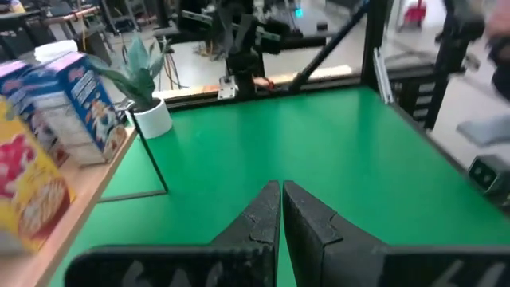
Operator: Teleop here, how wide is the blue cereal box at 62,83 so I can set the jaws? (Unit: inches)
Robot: 3
